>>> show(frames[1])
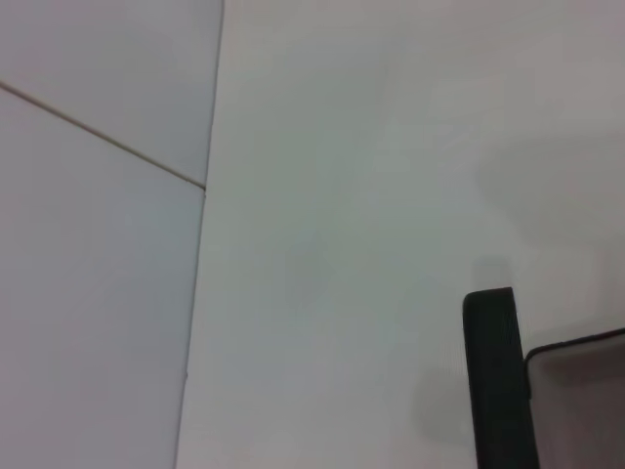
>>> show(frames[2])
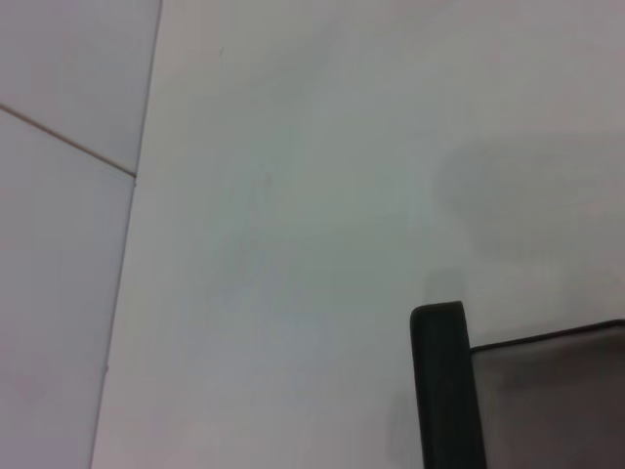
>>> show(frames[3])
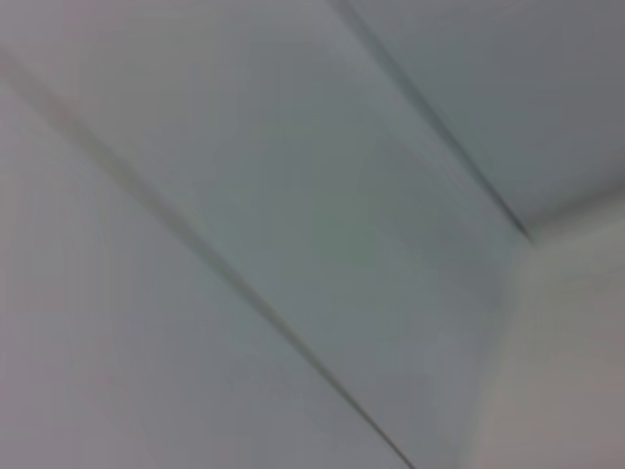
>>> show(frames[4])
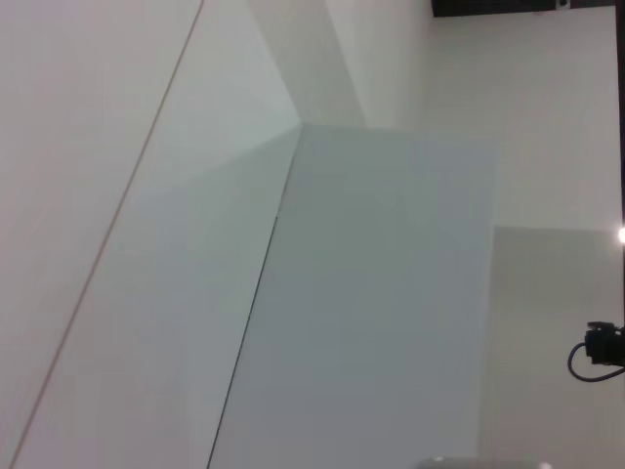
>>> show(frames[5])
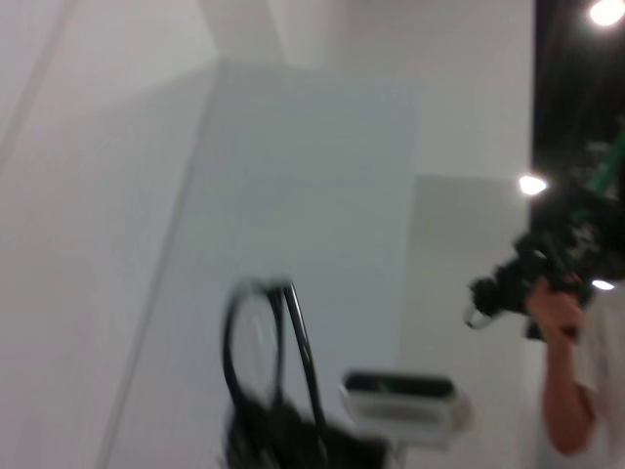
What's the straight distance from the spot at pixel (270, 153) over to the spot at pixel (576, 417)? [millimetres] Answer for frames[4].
1129

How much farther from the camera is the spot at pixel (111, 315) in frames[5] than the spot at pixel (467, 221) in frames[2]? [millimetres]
538

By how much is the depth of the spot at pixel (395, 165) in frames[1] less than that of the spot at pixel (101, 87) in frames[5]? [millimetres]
401

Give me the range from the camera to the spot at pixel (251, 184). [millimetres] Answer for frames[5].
996

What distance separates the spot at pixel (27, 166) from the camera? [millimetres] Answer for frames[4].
560

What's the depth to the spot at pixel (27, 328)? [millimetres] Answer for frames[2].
343

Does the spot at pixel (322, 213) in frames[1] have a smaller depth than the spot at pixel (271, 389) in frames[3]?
Yes.

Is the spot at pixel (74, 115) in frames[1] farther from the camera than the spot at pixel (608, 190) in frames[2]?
Yes.

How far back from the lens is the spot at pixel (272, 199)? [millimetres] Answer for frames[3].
523

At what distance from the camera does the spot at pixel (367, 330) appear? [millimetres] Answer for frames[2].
281

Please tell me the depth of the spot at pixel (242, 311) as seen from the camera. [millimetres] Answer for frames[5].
890

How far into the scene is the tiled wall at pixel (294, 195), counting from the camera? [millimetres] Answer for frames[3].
541

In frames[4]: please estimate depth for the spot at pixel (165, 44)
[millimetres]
754

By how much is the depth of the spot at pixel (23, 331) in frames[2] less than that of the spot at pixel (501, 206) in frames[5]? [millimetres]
1557

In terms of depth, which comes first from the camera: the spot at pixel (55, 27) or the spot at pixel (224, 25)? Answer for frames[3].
spot at pixel (55, 27)

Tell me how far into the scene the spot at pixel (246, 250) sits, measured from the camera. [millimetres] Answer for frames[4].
990

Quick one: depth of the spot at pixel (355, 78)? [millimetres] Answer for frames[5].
1087

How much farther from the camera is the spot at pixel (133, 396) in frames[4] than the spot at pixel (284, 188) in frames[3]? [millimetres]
186

